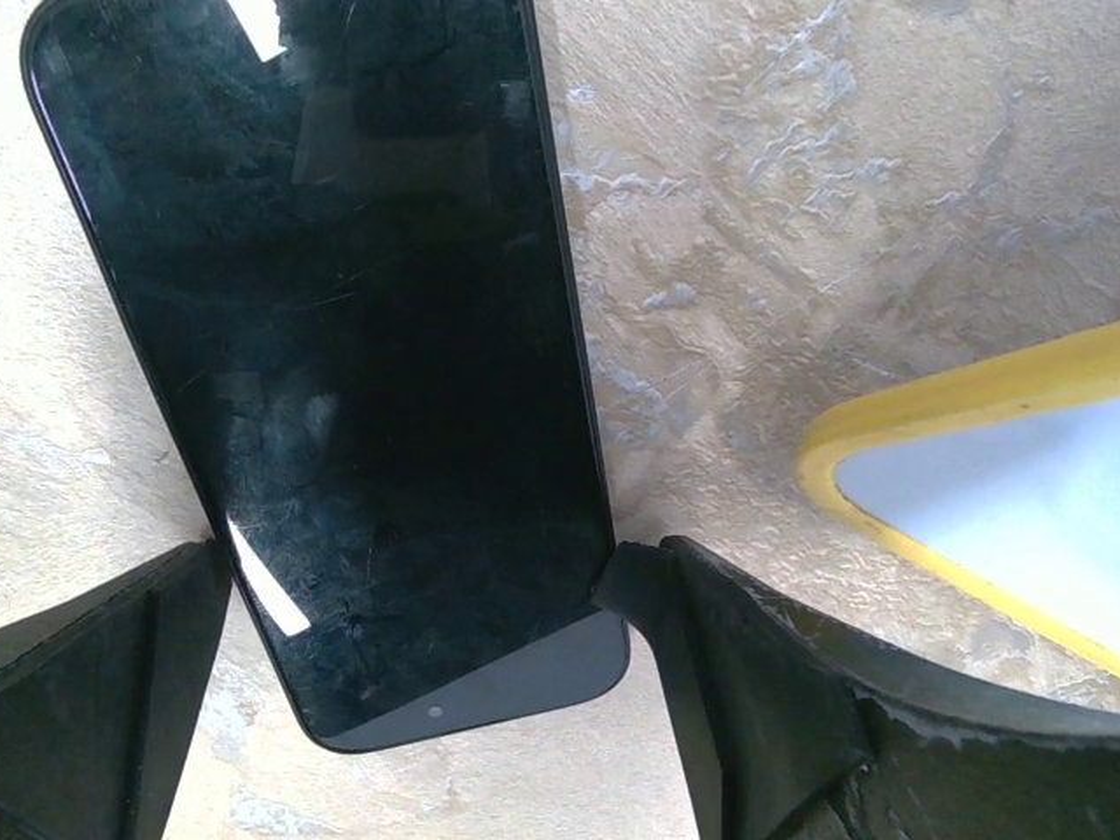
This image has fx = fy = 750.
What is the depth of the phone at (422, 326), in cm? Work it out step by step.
True size ≈ 7.4 cm
Opposite edges: (151, 389), (574, 291)
Apparent size = √((574 - 151)² + (389 - 291)²) = 434 px
Depth = focal length × true size / apparent size = 750 × 7.4 / 434 = 12.8 cm
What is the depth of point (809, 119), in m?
0.12
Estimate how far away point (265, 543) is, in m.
0.14
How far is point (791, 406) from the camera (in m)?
0.14
